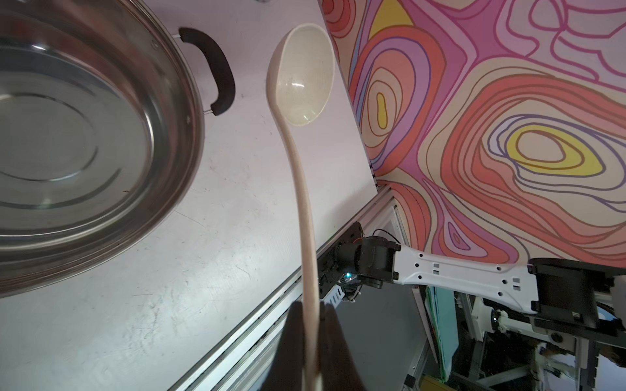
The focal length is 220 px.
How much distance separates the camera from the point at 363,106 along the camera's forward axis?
67.1 centimetres

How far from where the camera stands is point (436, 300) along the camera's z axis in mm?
766

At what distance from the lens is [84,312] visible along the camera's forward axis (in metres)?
0.244

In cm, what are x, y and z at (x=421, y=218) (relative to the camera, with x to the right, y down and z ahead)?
(33.8, 7.5, 69.0)

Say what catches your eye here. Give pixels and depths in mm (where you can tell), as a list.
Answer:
- shiny steel pot [176, 101]: 263 mm
- cream-white plastic spoon [297, 176]

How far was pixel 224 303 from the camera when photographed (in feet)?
1.129

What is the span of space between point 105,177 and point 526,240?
2.725ft

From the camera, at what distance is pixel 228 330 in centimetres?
34.6

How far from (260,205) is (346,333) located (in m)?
0.353

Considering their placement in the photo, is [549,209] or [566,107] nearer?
[566,107]

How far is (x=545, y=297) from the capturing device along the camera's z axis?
0.306 metres

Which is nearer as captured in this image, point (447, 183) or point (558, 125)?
point (558, 125)

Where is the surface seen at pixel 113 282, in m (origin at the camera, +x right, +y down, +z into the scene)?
(-0.240, 0.101, 0.261)

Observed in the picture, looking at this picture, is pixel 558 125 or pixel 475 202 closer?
pixel 558 125

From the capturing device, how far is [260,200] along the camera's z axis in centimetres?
40.1

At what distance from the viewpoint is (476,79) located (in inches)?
18.70

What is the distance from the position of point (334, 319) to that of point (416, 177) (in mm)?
643

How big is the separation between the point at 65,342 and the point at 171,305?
0.317 ft
